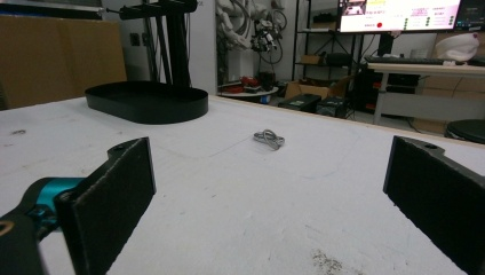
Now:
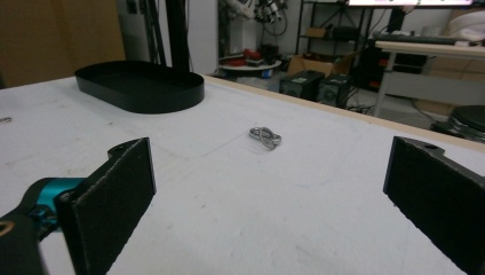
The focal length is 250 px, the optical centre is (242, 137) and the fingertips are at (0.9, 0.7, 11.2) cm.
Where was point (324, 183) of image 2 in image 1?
[328, 175]
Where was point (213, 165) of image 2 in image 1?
[221, 163]
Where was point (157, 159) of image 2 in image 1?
[166, 160]
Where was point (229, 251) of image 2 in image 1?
[241, 231]
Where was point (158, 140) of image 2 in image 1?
[166, 144]
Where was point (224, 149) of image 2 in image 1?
[231, 150]
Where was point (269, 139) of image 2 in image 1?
[273, 140]
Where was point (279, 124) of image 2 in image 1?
[282, 129]
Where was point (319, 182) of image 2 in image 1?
[323, 174]
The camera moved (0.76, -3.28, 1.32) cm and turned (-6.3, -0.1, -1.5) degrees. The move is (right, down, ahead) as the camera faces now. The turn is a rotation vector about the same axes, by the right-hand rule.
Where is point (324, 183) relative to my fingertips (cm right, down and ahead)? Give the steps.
Match in image 1: (328, 175)
Lens distortion: small
With the camera's turn undone = (328, 175) rotated by (6.3, 0.1, 1.5) degrees = (327, 149)
Parallax in y = 149 − 183 = -34 px
Pixels from centre = 149 − 137 = 12 px
Depth = (focal length × move down − pixels from centre × move ahead) ÷ parallax = (250 × (-3.28) − 12 × 1.32) ÷ (-34) = (-820 − 15.84) ÷ (-34) = -835.84 ÷ (-34) = 24.6 cm
Right of the camera = (x − centre x) × depth ÷ focal length = (324 − 242) × 24.6 ÷ 250 = 8.1 cm
Down from the camera = (y − centre y) × depth ÷ focal length = (183 − 137) × 24.6 ÷ 250 = 4.5 cm
From the fingertips = (right, down, depth) − fingertips = (8.1, 4.5, 24.6) − (0.9, 0.7, 11.2) = (7.2, 3.8, 13.4) cm
Would closing now pinch that exact spot? no
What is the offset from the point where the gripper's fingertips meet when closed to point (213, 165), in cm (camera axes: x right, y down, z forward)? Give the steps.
Match in image 1: (221, 163)
Lens distortion: small
With the camera's turn undone = (221, 163) rotated by (6.3, 0.1, 1.5) degrees = (221, 135)
Parallax in y = 135 − 165 = -30 px
Pixels from centre = 135 − 137 = -2 px
Depth = (focal length × move down − pixels from centre × move ahead) ÷ parallax = (250 × (-3.28) − (-2) × 1.32) ÷ (-30) = (-820 − (-2.64)) ÷ (-30) = -817.36 ÷ (-30) = 27.2 cm
Right of the camera = (x − centre x) × depth ÷ focal length = (213 − 242) × 27.2 ÷ 250 = -3.2 cm
Down from the camera = (y − centre y) × depth ÷ focal length = (165 − 137) × 27.2 ÷ 250 = 3.0 cm
From the fingertips = (right, down, depth) − fingertips = (-3.2, 3.0, 27.2) − (0.9, 0.7, 11.2) = (-4.1, 2.3, 16.0) cm
Would closing now pinch that exact spot? no
